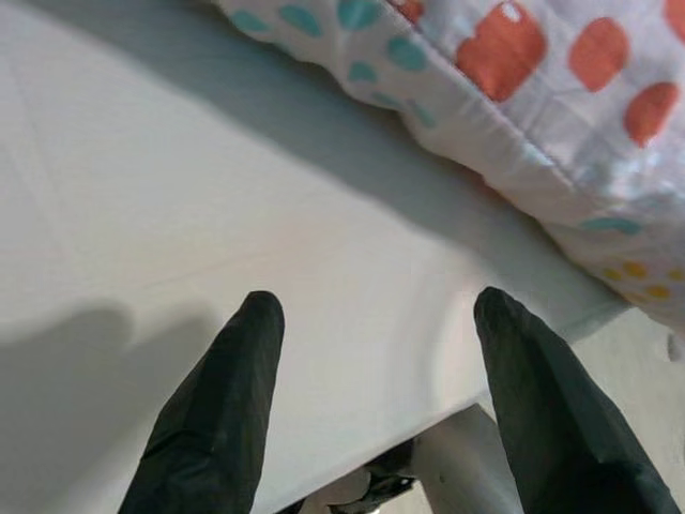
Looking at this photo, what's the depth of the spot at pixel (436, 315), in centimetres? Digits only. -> 19.8
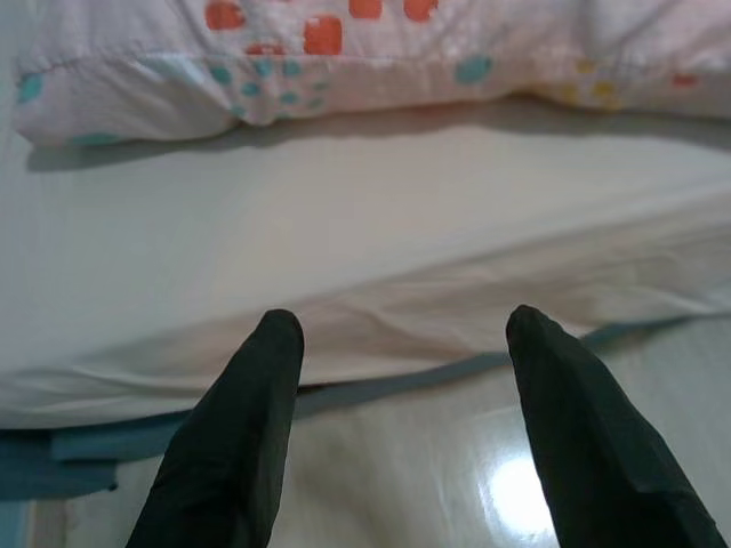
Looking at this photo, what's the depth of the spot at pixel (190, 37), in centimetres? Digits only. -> 33.1
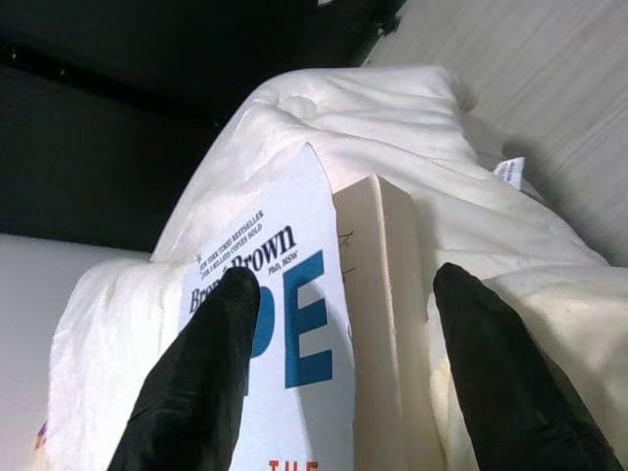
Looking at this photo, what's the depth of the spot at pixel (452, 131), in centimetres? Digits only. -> 22.8
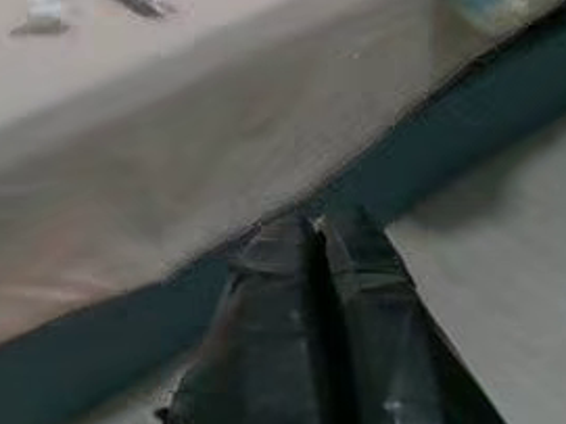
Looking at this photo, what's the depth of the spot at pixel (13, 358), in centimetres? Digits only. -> 81.8
